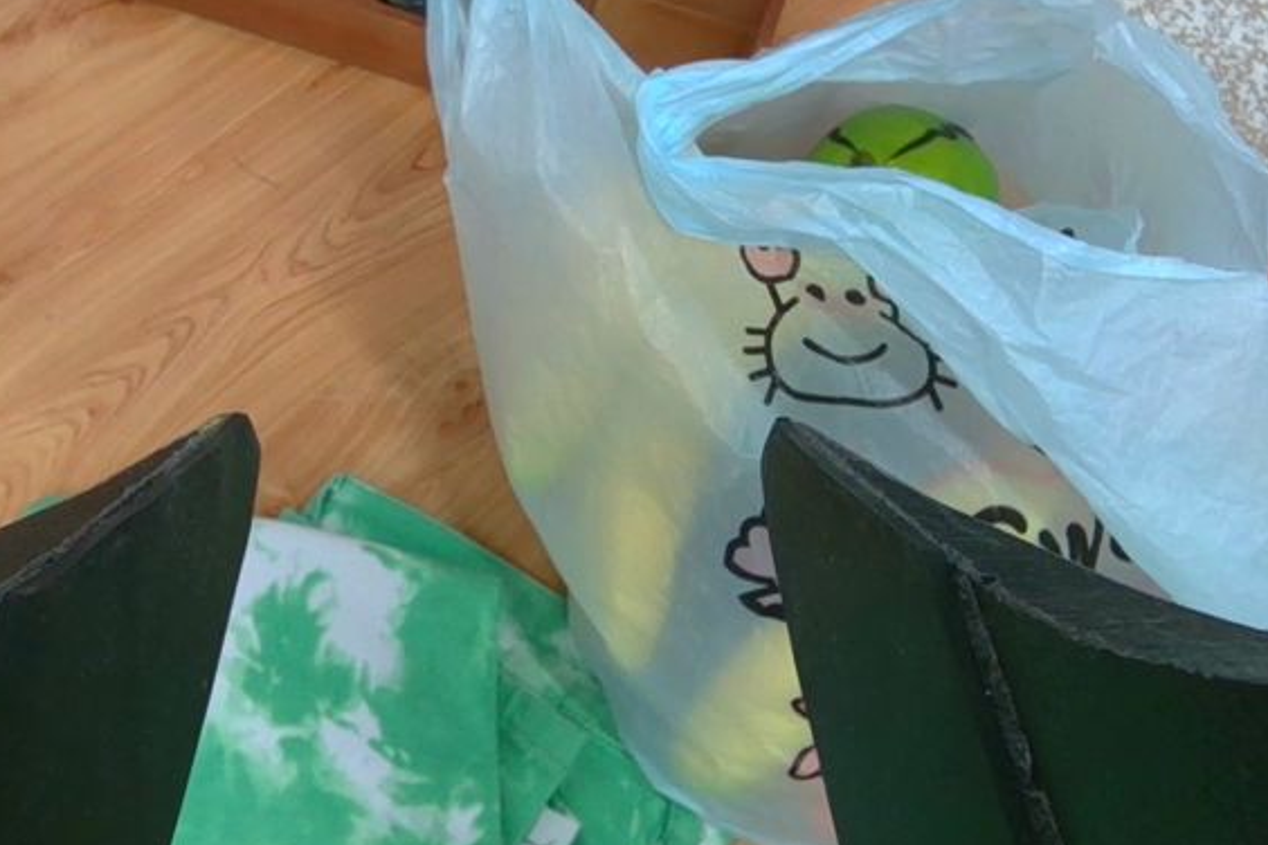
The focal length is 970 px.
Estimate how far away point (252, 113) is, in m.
0.47
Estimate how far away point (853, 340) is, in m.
0.29
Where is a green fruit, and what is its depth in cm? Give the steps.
Position in the image: (895, 135)
Endpoints: (835, 128), (990, 162)
Span in pixels = sqrt((990 - 835)^2 + (162 - 128)^2) = 159 px
Physical span: about 6.0 cm
Depth = focal length * physical span / span in pixels = 970 * 6.0 / 159 = 36.6 cm
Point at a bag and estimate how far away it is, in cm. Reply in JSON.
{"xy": [1055, 351], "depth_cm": 22.5}
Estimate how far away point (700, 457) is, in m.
0.29
